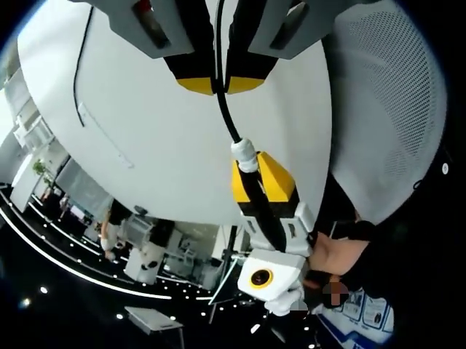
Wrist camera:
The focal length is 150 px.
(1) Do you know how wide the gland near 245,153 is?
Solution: 0.019 m
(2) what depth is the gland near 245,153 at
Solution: 0.133 m
